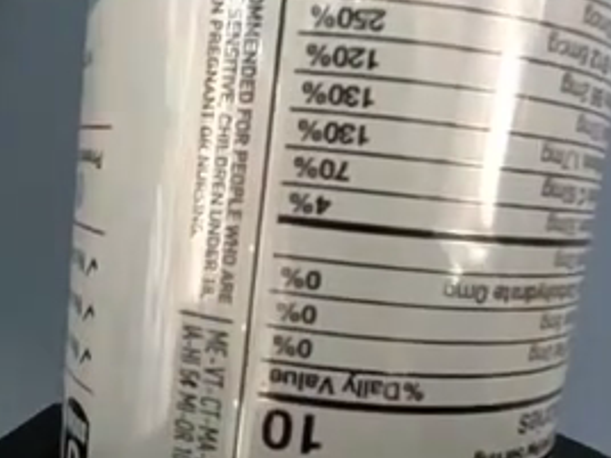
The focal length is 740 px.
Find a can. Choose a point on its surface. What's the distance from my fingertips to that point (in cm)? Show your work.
Where the fingertips would meet: at (275, 438), depth ≈ 11.0 cm
Can: at (354, 53), depth ≈ 5.9 cm
Ahead = object depth − fingertip depth = 5.9 − 11.0 = -5.1 cm
Right of the fingertips ≈ 0.2 cm
Down from the fingertips ≈ -4.0 cm
Distance = √(ahead² + right² + down²) = √((-5.1)² + 0.2² + (-4.0)²) = 6.5 cm
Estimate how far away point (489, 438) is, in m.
0.07
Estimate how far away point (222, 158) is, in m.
0.06
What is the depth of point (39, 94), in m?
0.12
